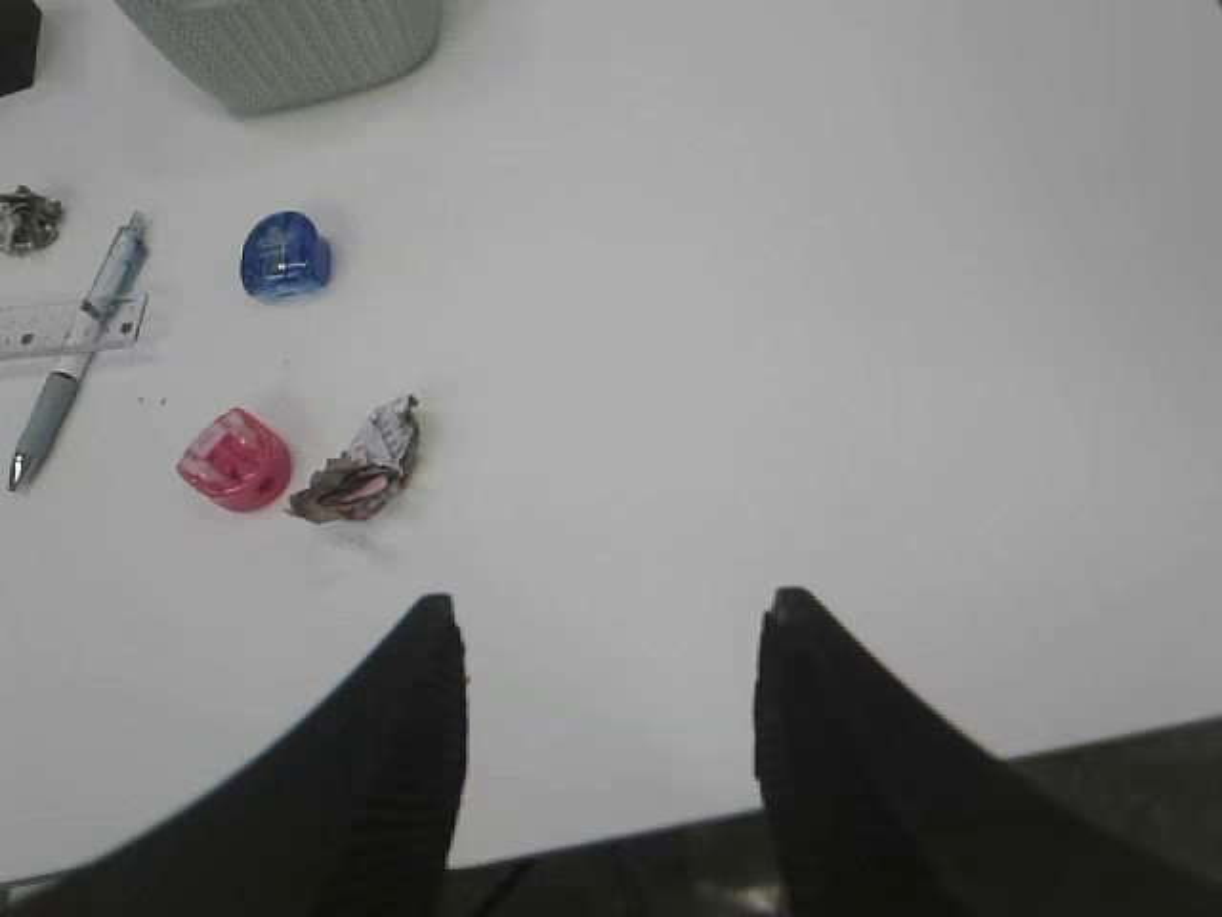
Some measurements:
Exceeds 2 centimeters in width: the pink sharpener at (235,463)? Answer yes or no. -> yes
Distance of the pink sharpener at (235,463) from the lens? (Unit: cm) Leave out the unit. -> 38.1
